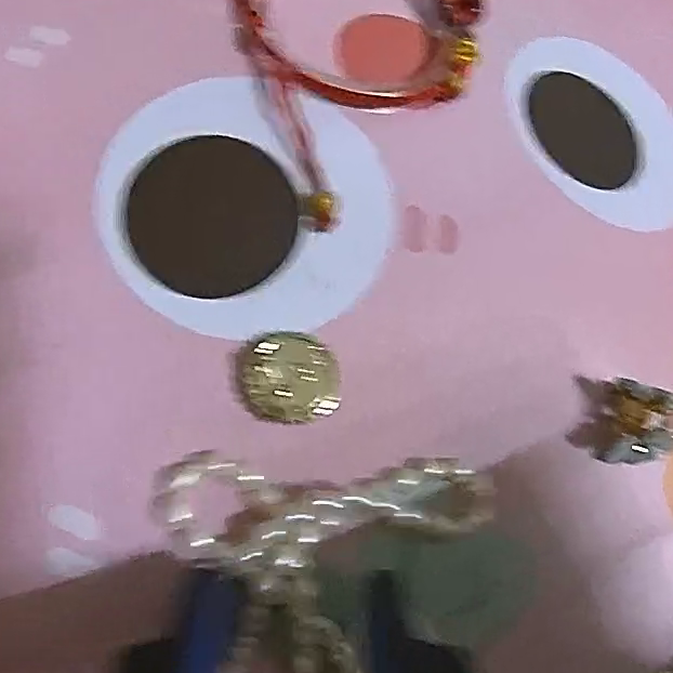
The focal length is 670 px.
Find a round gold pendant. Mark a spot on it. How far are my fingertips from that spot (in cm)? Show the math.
Where the fingertips would meet: pixel (280, 600), depth ≈ 13.1 cm
Round gold pendant: pixel (288, 378), depth ≈ 14.1 cm
Ahead = object depth - fingertip depth = 14.1 - 13.1 = 1.0 cm
Right of the fingertips ≈ 0.2 cm
Down from the fingertips ≈ -4.5 cm
Total distance = sqrt(ahead^2 + right^2 + down^2) = sqrt(1.0^2 + 0.2^2 + (-4.5)^2) = 4.6 cm
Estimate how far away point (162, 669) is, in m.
0.090
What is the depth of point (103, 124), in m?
0.144
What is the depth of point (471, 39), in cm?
15.7
